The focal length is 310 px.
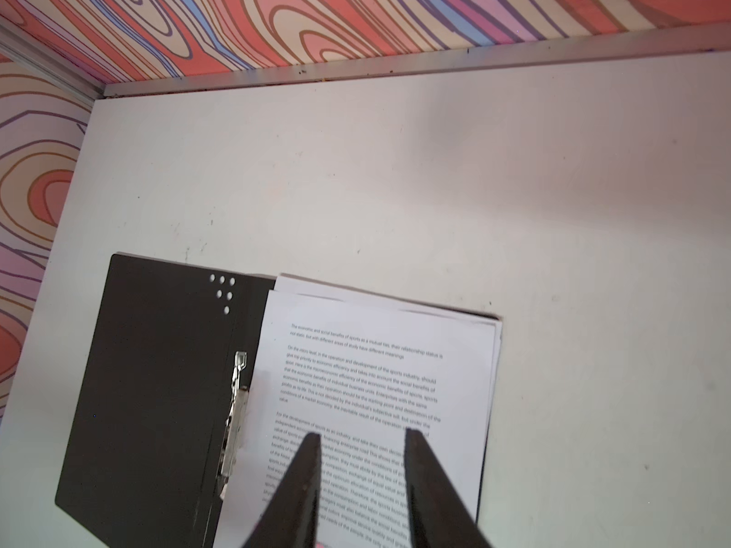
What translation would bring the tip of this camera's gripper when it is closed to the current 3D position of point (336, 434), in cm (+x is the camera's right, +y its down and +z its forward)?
(-2.4, 8.2, 17.6)

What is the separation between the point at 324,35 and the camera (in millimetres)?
316

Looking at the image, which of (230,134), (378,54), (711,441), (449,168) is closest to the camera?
(711,441)

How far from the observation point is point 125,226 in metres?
0.427

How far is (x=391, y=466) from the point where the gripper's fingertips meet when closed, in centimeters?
18.4

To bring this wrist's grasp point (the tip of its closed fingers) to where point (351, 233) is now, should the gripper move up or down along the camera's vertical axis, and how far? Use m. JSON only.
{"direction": "up", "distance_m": 0.087}

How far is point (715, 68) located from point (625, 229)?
120 millimetres

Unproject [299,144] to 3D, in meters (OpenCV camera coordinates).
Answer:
(-0.073, -0.134, 0.337)

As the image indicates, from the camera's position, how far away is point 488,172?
259 millimetres

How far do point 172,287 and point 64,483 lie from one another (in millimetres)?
282

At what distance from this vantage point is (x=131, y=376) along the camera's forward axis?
0.376m

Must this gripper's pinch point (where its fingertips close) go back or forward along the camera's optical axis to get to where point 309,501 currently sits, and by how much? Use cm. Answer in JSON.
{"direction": "back", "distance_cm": 2.4}

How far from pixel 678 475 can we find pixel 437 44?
0.355m

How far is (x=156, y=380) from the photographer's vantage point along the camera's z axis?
0.359 meters

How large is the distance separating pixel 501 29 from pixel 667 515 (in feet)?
1.132

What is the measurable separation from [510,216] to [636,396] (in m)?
0.140

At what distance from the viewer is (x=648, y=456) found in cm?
19.6

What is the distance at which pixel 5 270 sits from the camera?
481 mm

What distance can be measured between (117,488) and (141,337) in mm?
163

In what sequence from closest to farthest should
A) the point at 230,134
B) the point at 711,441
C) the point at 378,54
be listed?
the point at 711,441
the point at 378,54
the point at 230,134

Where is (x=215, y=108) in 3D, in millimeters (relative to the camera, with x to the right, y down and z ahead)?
(-196, -202, 397)

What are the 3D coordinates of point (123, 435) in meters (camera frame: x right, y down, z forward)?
(-0.292, 0.181, 0.366)

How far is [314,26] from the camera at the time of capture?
1.022ft

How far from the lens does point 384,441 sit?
10.03 inches

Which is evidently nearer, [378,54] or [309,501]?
[309,501]

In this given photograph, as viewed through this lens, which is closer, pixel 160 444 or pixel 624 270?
pixel 624 270
